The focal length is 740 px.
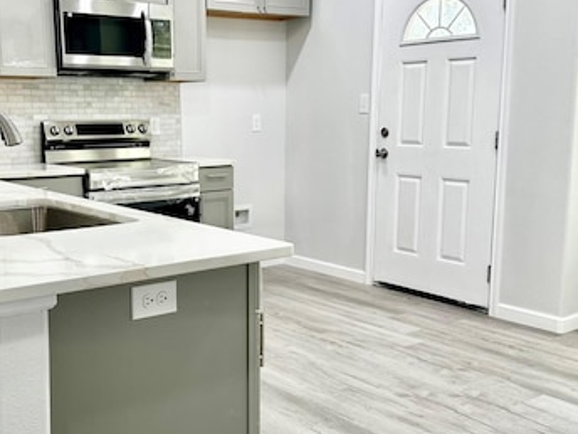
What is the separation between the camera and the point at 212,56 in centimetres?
526

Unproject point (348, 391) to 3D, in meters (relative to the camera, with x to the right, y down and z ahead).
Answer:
(0.26, 0.76, 3.23)

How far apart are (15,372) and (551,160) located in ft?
11.1

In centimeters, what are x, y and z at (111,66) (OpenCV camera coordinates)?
(-106, -89, 432)

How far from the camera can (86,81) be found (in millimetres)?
4640

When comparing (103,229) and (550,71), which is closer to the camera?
(103,229)

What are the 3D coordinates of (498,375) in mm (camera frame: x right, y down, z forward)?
(948, 728, 3465)

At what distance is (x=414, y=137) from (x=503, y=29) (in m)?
0.86

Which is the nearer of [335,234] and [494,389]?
[494,389]

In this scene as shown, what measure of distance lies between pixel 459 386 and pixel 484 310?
1261 millimetres

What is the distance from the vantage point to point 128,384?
1.61 metres

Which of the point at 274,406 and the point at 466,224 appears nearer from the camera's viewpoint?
the point at 274,406

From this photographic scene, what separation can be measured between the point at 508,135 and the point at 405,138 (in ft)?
2.43

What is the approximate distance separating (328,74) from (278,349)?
2.34 m

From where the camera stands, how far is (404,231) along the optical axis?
4916mm

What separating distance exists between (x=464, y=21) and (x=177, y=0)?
5.78 ft

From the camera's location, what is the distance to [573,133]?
4000mm

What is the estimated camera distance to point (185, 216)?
14.7ft

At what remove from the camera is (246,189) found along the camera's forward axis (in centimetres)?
554

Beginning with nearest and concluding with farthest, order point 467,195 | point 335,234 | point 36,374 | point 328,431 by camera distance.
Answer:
1. point 36,374
2. point 328,431
3. point 467,195
4. point 335,234

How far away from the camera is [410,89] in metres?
4.79

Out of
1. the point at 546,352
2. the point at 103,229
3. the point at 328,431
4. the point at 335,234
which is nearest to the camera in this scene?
the point at 103,229

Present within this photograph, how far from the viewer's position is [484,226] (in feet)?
14.6
